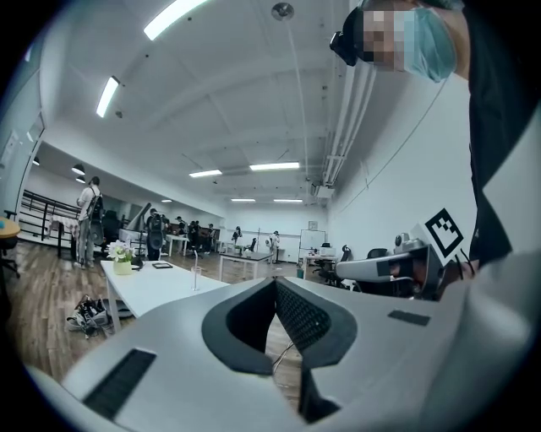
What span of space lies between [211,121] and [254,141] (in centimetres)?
122.8

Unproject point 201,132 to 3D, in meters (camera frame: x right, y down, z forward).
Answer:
(-1.900, -2.275, 2.884)

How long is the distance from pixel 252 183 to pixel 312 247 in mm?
3946

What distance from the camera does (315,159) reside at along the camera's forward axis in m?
3.57

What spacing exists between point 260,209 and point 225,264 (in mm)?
2867

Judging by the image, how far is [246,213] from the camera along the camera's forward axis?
590.5cm

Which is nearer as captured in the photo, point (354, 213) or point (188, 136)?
point (354, 213)

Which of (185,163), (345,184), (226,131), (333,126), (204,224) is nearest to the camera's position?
(333,126)

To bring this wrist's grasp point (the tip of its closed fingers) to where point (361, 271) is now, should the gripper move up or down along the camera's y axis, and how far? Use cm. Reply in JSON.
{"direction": "down", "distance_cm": 2.1}

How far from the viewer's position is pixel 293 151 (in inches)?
133.34

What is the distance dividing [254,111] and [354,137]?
2091 mm

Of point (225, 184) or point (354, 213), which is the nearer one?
point (354, 213)

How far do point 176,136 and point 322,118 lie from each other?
156.28 inches

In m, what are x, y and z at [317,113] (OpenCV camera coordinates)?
(0.991, -2.182, 2.198)

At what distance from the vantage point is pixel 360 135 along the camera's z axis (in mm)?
2045

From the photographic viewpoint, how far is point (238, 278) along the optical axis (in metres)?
3.15

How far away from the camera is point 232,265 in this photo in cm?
430.2

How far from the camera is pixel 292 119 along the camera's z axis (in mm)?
2422

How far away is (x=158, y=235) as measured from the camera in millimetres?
2471

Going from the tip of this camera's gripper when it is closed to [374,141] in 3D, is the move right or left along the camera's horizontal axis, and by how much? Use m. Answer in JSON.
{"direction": "right", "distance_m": 1.662}

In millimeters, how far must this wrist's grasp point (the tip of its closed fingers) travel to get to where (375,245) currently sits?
2194

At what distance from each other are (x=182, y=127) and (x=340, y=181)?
4.97 meters

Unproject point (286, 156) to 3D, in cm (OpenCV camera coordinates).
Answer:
(46.1, -178.8, 363.0)

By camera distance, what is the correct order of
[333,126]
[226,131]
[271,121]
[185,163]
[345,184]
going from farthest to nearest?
[185,163] > [345,184] > [226,131] > [271,121] > [333,126]

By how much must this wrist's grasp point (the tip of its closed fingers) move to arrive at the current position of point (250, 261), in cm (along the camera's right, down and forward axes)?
(-35.8, 74.1, 200.7)

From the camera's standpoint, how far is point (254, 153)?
11.904 feet

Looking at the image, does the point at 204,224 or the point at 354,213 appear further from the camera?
the point at 204,224
